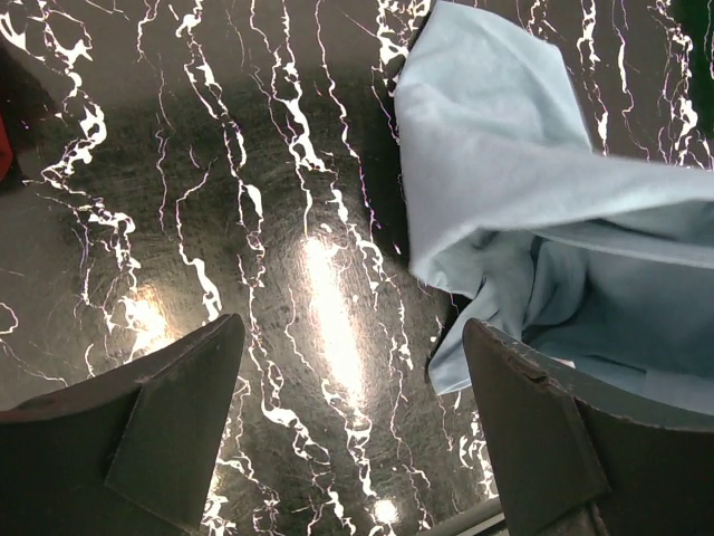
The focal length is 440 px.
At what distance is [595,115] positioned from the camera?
17.83 inches

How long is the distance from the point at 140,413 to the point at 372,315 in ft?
1.066

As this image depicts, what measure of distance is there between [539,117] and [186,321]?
14.26 inches

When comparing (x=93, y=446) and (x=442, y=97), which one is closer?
(x=93, y=446)

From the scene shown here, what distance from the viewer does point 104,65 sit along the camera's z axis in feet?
1.027

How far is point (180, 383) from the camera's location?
97mm

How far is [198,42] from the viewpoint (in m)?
0.330

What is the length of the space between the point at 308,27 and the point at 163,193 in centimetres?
17.9

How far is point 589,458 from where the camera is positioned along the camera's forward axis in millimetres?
70

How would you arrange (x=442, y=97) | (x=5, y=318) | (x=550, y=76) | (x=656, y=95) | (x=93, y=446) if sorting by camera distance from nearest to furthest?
(x=93, y=446)
(x=5, y=318)
(x=442, y=97)
(x=550, y=76)
(x=656, y=95)

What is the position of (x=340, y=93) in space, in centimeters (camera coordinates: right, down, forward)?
(-1.5, -15.2, 36.9)

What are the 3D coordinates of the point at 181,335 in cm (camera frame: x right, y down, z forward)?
(-14.3, 5.1, 35.0)

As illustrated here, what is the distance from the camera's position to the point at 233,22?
13.25 inches

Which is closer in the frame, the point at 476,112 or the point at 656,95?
the point at 476,112

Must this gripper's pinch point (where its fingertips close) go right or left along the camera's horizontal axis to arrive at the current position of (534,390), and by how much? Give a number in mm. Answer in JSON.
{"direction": "right", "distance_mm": 39}

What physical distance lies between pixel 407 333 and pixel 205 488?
1.017 ft

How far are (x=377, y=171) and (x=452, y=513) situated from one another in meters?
0.358

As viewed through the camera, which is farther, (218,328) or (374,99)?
(374,99)

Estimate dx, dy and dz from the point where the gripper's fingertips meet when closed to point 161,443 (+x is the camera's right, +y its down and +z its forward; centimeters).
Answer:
(-3.9, 1.6, -6.1)

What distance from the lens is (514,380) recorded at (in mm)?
102

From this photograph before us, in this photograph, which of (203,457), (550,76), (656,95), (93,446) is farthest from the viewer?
(656,95)

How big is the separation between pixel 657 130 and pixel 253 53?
1.446 ft

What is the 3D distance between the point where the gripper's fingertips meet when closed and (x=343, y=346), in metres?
0.250

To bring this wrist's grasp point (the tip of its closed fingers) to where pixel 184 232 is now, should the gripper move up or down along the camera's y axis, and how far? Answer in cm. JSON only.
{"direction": "up", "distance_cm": 5.0}

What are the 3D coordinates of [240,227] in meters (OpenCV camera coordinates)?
(-0.097, -0.037, 0.355)

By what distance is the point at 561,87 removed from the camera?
0.410 m

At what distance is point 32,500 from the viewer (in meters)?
0.058
